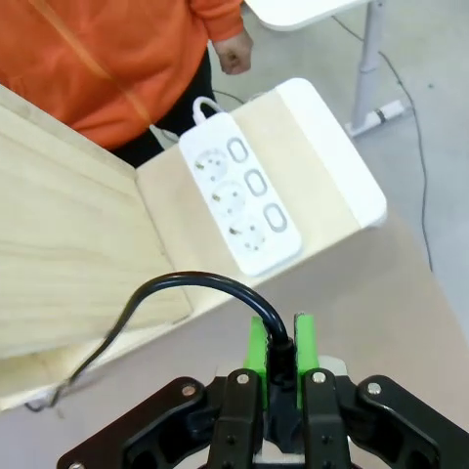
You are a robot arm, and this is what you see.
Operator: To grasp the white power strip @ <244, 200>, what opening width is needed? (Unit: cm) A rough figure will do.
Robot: 7 centimeters
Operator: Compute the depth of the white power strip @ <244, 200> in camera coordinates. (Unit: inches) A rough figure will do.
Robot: 14 inches
